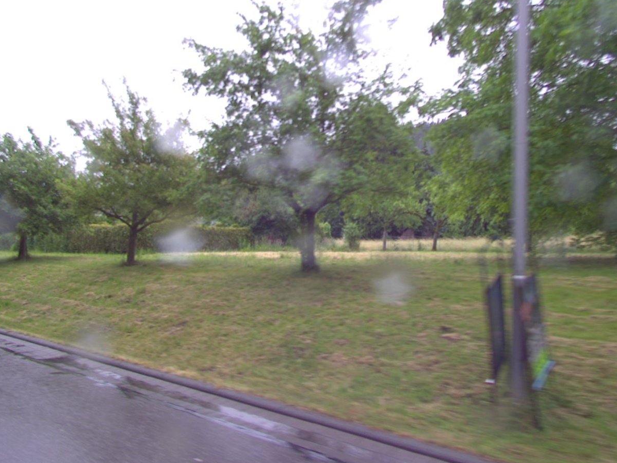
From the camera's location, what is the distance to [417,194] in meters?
11.1

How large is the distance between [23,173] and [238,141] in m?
13.6

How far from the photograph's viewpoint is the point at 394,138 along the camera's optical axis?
9.86 metres

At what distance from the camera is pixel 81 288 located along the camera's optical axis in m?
12.9

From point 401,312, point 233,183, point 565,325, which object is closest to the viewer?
point 565,325

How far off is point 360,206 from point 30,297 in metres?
8.74

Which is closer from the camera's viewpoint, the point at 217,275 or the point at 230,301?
the point at 230,301

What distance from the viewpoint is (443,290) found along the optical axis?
8.25 metres

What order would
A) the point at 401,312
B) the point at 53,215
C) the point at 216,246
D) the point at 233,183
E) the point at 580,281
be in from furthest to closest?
the point at 216,246 > the point at 53,215 > the point at 233,183 > the point at 580,281 > the point at 401,312

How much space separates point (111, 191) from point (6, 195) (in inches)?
392

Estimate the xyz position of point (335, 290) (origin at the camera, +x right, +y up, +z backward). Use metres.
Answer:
(0.47, -1.01, -9.05)

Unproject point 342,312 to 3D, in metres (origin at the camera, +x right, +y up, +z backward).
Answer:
(0.51, -1.19, -7.73)

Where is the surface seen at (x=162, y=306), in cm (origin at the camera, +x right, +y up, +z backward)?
(-280, -140, -982)

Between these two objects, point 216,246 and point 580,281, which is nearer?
point 580,281

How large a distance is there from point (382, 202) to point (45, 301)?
839cm

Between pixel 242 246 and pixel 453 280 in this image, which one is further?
pixel 242 246

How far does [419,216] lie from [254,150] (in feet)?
67.4

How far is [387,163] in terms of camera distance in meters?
10.2

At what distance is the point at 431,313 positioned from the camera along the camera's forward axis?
7162 millimetres

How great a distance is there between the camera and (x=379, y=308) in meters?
7.70

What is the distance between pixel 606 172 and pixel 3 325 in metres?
15.2

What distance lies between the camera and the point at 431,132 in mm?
11888

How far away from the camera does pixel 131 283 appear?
12484 millimetres
